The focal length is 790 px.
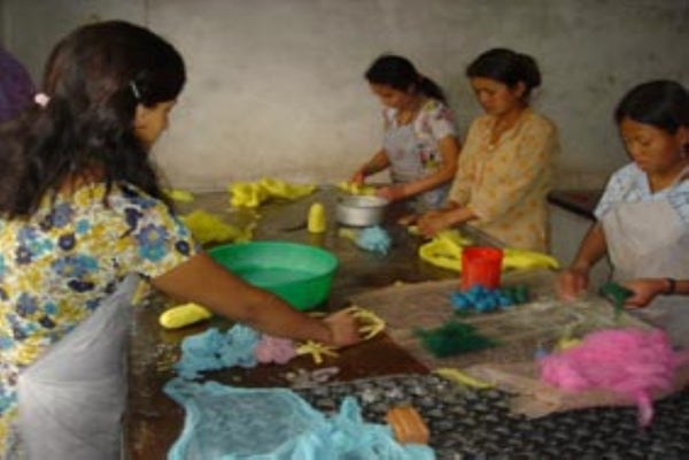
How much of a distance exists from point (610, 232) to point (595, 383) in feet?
3.54

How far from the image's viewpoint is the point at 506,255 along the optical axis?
2.50 m

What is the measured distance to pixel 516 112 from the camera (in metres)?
3.09

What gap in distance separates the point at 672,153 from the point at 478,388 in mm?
1087

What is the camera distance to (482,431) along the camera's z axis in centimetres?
145

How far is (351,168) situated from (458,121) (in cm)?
71

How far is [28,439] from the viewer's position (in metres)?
1.81

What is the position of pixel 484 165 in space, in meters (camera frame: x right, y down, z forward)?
(0.56, -0.26, 3.15)

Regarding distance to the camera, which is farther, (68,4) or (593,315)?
(68,4)

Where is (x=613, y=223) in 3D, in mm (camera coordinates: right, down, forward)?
(870, -20, 2539)

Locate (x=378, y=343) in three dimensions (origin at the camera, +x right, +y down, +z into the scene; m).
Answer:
(0.08, 0.27, 1.87)

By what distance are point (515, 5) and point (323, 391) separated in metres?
3.63

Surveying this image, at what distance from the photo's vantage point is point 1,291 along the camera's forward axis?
1.65 m

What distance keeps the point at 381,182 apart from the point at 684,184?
255cm

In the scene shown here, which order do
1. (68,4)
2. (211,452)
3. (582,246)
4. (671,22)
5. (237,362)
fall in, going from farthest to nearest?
(671,22), (68,4), (582,246), (237,362), (211,452)

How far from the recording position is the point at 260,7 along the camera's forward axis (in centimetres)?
437

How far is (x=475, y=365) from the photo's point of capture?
174 centimetres

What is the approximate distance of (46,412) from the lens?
5.80 ft

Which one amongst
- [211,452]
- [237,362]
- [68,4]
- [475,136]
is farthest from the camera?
[68,4]

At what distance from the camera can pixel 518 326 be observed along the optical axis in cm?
197

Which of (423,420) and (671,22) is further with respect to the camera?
(671,22)

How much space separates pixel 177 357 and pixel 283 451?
51 centimetres
